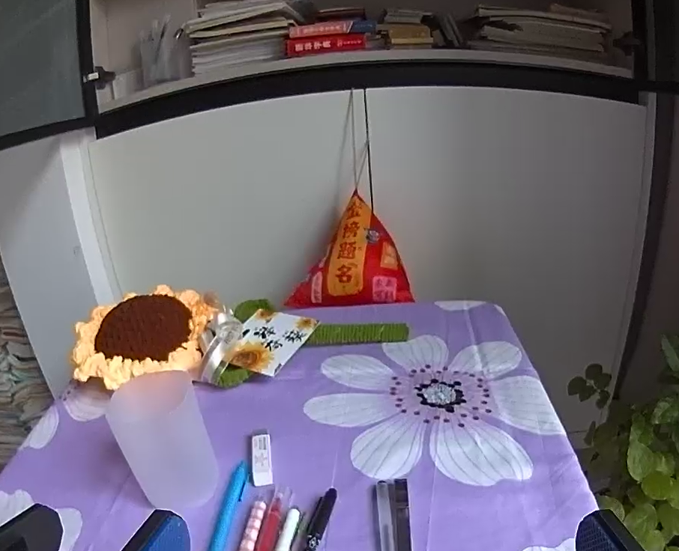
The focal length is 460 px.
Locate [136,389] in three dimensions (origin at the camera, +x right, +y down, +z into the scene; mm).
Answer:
(-171, 87, 349)

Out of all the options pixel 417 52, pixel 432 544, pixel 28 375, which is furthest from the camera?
pixel 28 375

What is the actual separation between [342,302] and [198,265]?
32.7 centimetres

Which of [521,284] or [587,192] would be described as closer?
[587,192]

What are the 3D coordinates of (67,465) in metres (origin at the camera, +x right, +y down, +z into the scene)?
(-0.289, 0.177, 0.390)

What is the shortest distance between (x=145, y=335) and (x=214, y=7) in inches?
26.18

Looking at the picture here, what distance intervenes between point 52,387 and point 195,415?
2.703 ft

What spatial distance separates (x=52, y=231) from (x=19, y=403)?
1.989ft

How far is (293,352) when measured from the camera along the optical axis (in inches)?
19.88

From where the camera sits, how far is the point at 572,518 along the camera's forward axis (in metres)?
0.275

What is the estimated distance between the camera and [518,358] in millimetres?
486

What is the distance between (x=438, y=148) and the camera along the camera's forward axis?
30.24 inches

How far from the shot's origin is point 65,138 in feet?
2.405

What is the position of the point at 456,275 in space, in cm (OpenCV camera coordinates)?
(21.7, -0.3, 85.0)

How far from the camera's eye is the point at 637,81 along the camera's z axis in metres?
0.692

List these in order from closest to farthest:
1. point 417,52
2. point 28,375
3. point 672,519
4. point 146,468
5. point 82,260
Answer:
point 146,468, point 672,519, point 417,52, point 82,260, point 28,375

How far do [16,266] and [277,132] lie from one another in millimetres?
605

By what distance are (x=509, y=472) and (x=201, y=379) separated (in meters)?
0.340

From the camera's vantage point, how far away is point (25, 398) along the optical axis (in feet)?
3.401

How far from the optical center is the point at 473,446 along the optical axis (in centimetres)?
36.9

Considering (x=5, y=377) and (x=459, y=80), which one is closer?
(x=459, y=80)

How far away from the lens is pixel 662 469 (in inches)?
17.19

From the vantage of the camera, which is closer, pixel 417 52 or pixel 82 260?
pixel 417 52
